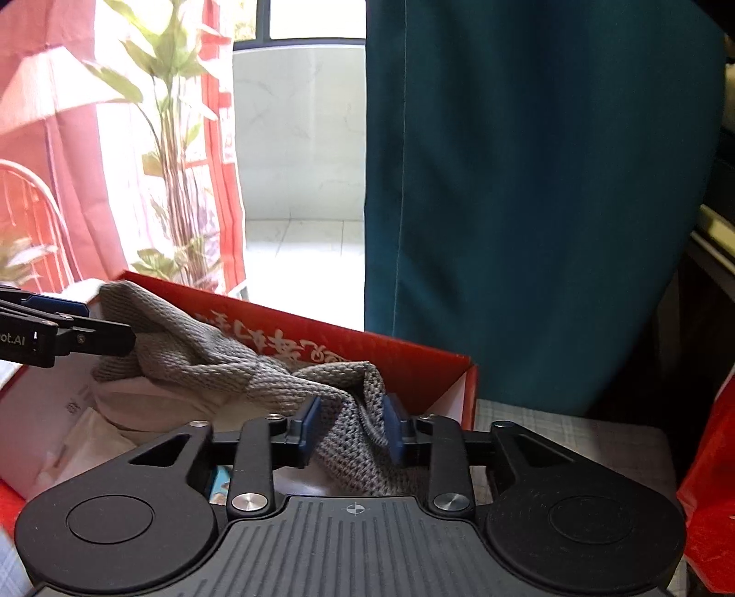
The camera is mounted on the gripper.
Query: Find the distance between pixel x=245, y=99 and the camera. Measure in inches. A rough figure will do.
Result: 58
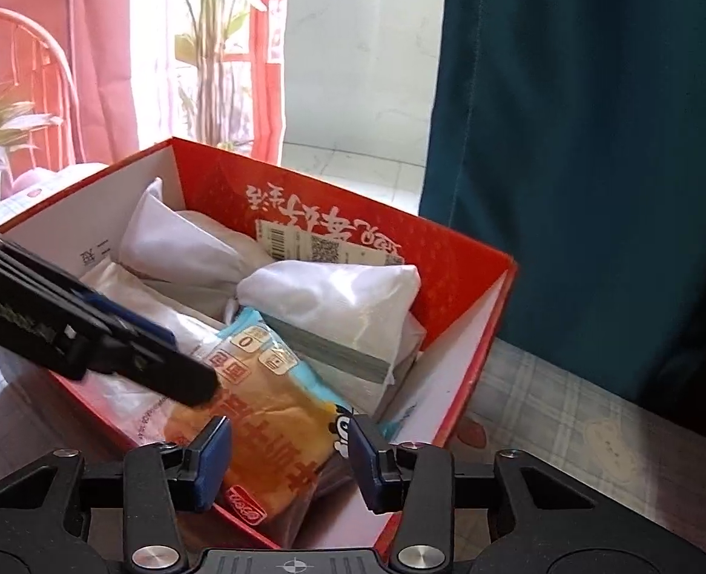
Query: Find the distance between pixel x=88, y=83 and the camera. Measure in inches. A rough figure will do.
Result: 22
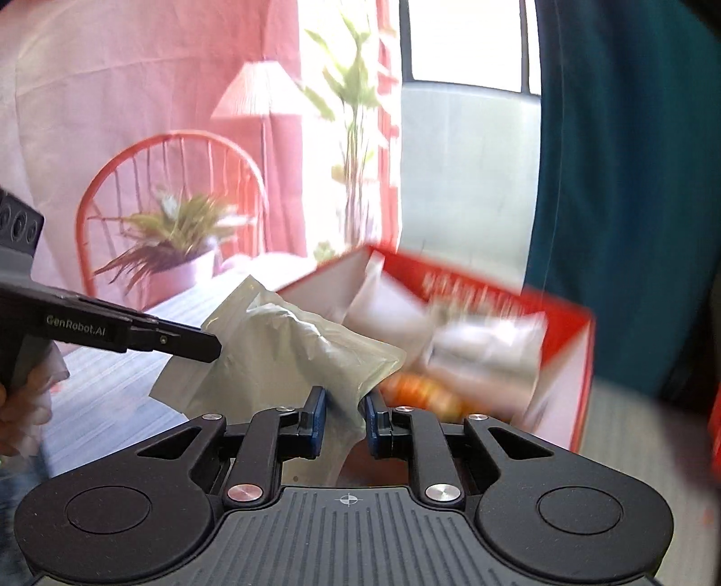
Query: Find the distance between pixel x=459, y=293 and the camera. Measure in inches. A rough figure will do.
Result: 15
